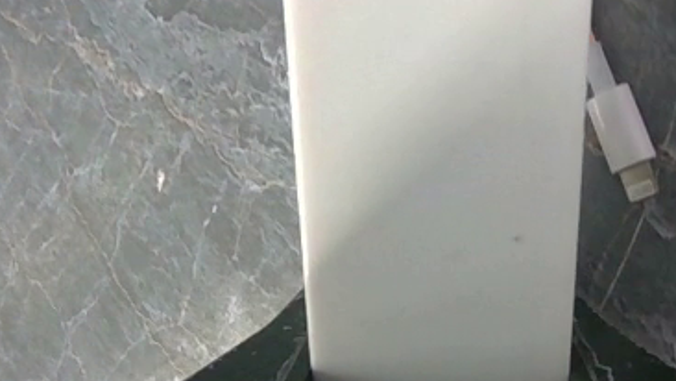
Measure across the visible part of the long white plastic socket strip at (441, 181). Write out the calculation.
Real size: about 3.0 cm
Edges: (298, 181), (579, 181)
Apparent size = 579 - 298 = 281 px
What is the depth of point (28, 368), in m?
0.244
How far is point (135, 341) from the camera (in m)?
0.219
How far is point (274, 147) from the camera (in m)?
0.190
